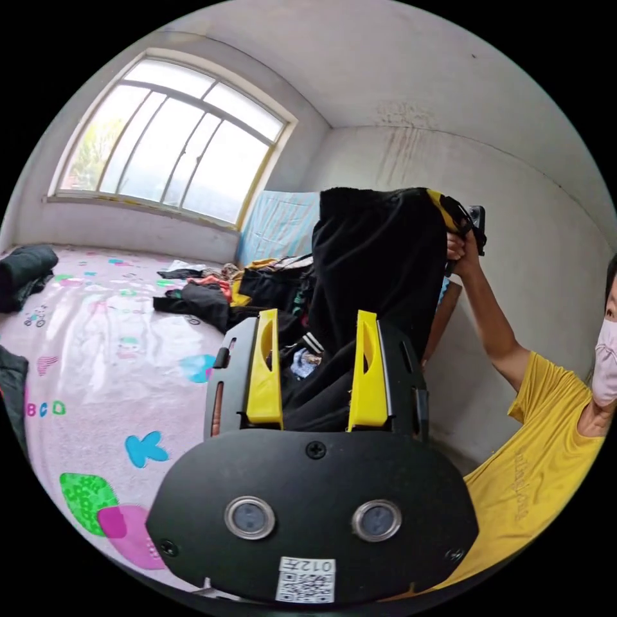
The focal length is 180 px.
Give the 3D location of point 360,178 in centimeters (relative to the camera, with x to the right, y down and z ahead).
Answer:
(70.0, -188.0, 205.3)

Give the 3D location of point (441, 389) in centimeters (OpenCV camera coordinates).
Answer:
(146.6, 85.3, 161.0)

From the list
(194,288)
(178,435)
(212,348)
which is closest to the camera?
(178,435)

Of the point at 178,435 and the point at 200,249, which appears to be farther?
the point at 200,249

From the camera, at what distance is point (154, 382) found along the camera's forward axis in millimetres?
382

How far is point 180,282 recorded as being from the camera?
1140 millimetres

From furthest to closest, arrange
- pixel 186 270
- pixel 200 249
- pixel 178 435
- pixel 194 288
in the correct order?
pixel 200 249 → pixel 186 270 → pixel 194 288 → pixel 178 435

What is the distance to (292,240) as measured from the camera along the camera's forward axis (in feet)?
5.40

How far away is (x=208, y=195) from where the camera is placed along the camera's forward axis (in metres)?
1.91

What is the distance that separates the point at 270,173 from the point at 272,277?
2.15 meters

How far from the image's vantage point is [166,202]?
1.55m

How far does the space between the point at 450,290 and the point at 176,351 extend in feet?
5.07

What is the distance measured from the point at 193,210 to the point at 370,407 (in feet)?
9.07

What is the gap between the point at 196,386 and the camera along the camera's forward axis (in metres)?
0.45

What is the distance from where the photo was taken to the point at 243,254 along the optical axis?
7.156 feet

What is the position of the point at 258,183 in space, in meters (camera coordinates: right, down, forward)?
(-0.793, -1.962, 2.258)

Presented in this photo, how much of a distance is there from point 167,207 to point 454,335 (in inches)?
141.58

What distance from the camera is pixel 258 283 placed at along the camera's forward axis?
102.6 cm

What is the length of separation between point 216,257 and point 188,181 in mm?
1107

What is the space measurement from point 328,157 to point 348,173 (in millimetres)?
618

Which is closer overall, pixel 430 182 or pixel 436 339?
pixel 436 339

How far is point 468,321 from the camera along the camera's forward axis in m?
1.46

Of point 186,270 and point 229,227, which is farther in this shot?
point 229,227
